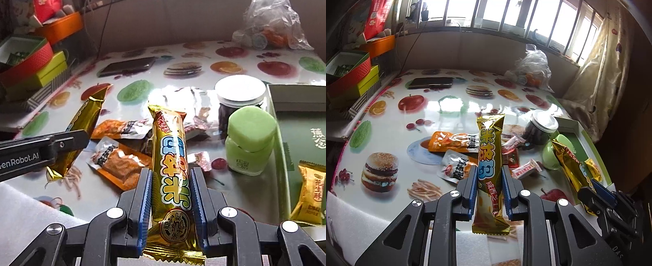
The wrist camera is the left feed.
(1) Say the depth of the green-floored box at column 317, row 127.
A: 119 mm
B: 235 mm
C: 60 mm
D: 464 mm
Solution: B
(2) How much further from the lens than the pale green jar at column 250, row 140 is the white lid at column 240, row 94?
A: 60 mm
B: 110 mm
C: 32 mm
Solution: A
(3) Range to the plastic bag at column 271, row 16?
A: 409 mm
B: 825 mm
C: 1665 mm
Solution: A
